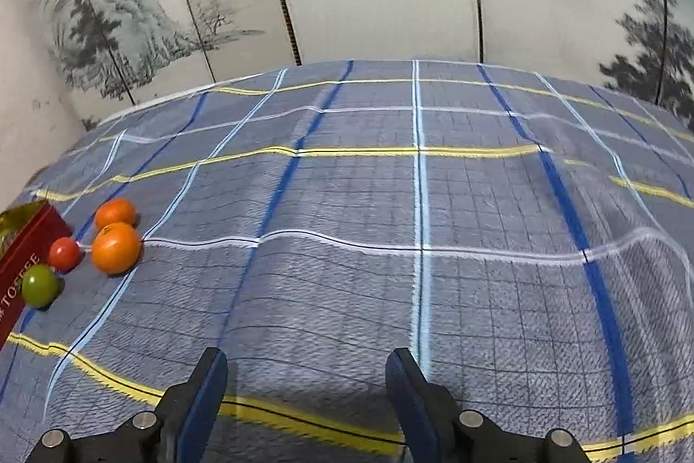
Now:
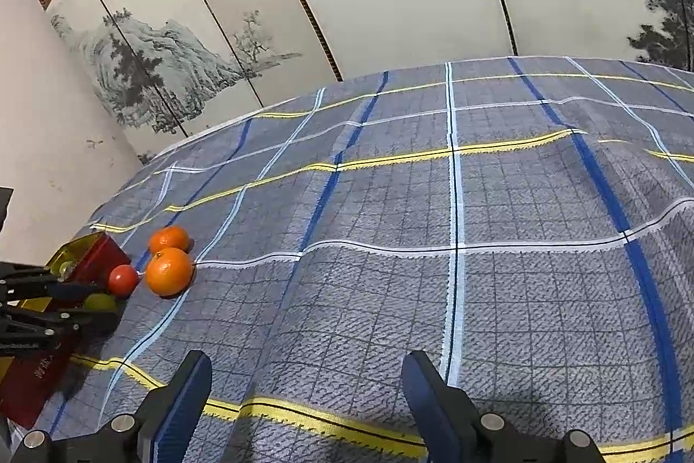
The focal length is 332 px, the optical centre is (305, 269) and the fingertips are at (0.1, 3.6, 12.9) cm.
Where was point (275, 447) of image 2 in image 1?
[247, 448]
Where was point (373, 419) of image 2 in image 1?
[346, 417]
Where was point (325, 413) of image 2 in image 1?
[297, 411]
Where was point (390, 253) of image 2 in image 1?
[354, 248]
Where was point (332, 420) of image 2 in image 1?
[305, 419]
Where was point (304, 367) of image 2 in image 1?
[273, 364]
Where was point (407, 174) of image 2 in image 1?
[370, 168]
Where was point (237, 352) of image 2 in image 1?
[191, 341]
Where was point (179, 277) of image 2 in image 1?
[127, 255]
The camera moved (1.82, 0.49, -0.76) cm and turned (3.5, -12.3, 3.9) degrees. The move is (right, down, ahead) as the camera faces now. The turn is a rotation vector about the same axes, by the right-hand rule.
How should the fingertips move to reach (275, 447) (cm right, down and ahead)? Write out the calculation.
In image 1: (247, 448)
Lens distortion: large, but it has little effect on this depth
With the camera's turn undone = (247, 448) rotated by (-3.5, 12.3, -3.9) degrees = (331, 474)
Shift in x = 331 − 275 = 56 px
Pixels from centre = 331 − 305 = 26 px
Depth = (focal length × move right − pixels from centre × move ahead) ÷ shift = (332 × 1.82 − 26 × (-0.76)) ÷ 56 = (604.24 − (-19.76)) ÷ 56 = 624 ÷ 56 = 11.1 cm
Right of the camera ≈ -1.1 cm
Down from the camera ≈ 6.7 cm
From the fingertips = (right, down, depth) − fingertips = (-1.1, 6.7, 11.1) − (0.1, 3.6, 12.9) = (-1.2, 3.1, -1.8) cm
Between the fingers? no
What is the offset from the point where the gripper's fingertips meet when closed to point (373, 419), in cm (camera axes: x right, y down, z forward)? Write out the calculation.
In image 1: (346, 417)
Lens distortion: large, but it has little effect on this depth
With the camera's turn undone = (346, 417) rotated by (-3.5, 12.3, -3.9) degrees = (436, 445)
Shift in x = 436 − 373 = 63 px
Pixels from centre = 436 − 305 = 131 px
Depth = (focal length × move right − pixels from centre × move ahead) ÷ shift = (332 × 1.82 − 131 × (-0.76)) ÷ 63 = (604.24 − (-99.56)) ÷ 63 = 703.8 ÷ 63 = 11.2 cm
Right of the camera ≈ 2.5 cm
Down from the camera ≈ 5.6 cm
From the fingertips = (right, down, depth) − fingertips = (2.5, 5.6, 11.2) − (0.1, 3.6, 12.9) = (2.4, 2.0, -1.7) cm
Between the fingers? maybe
